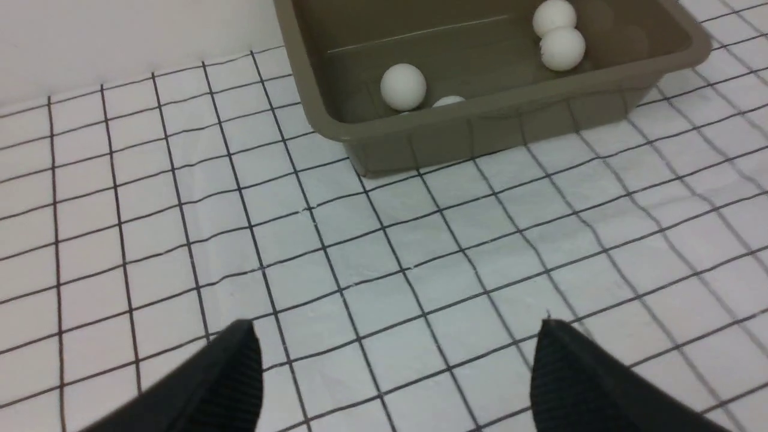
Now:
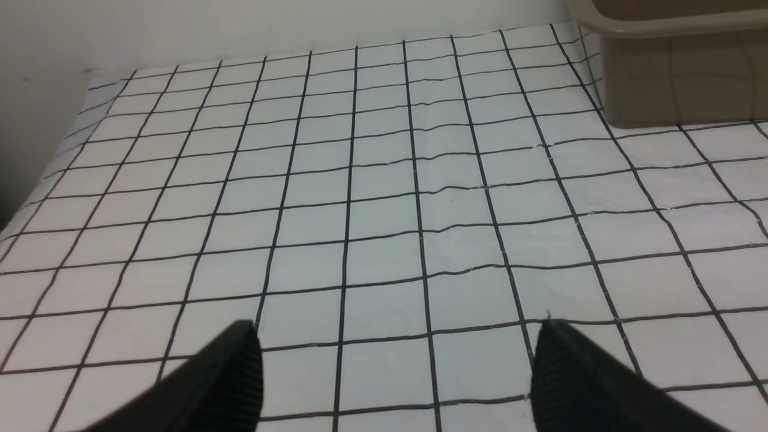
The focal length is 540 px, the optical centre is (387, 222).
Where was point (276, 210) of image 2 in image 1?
[54, 336]
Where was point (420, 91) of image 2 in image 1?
[181, 148]
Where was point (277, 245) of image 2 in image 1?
[65, 382]
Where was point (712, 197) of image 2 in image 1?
[444, 249]
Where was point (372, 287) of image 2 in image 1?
hidden
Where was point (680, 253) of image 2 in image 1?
[422, 315]
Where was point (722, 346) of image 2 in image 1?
[450, 399]
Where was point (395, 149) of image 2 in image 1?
[168, 232]
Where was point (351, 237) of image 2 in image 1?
[141, 356]
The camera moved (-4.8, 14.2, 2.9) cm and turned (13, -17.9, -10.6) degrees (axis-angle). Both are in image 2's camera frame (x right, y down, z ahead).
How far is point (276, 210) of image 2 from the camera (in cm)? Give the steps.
Match in image 1: (54, 336)
Lens distortion: small
With the camera's turn undone = (54, 336) rotated by (-13, 17.9, 10.6) degrees = (218, 402)
Parallax in y = 402 - 210 = 192 px
Pixels from centre = 402 - 222 = 180 px
Depth = (focal length * move down - pixels from centre * move ahead) / parallax = (540 * 14.2 - 180 * 2.9) / 192 = (7668 - 522) / 192 = 7146 / 192 = 37.2 cm
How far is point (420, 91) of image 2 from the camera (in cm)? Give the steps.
Match in image 1: (181, 148)
Lens distortion: small
With the camera's turn undone = (181, 148) rotated by (-13, 17.9, 10.6) degrees = (364, 253)
Parallax in y = 253 - 91 = 162 px
Pixels from centre = 253 - 222 = 31 px
Depth = (focal length * move down - pixels from centre * move ahead) / parallax = (540 * 14.2 - 31 * 2.9) / 162 = (7668 - 89.9) / 162 = 7578.1 / 162 = 46.8 cm
